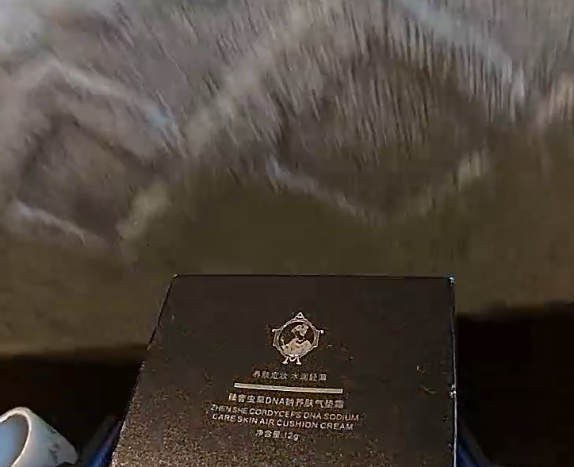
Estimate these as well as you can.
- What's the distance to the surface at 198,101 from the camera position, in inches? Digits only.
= 5
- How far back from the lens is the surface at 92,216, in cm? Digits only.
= 16
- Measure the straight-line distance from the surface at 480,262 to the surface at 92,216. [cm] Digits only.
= 13
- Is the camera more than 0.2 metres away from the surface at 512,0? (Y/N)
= N
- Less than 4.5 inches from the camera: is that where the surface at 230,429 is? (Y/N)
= Y
